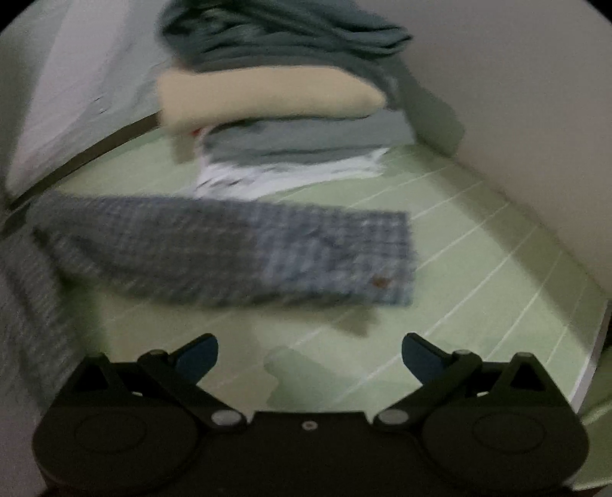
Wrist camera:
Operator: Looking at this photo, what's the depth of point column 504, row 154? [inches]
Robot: 10.6
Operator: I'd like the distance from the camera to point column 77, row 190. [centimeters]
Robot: 32.2
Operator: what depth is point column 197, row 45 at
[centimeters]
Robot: 18.2
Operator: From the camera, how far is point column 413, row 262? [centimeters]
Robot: 21.1
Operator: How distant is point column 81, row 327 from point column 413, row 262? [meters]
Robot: 0.286
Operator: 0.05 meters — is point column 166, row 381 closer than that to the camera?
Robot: No.
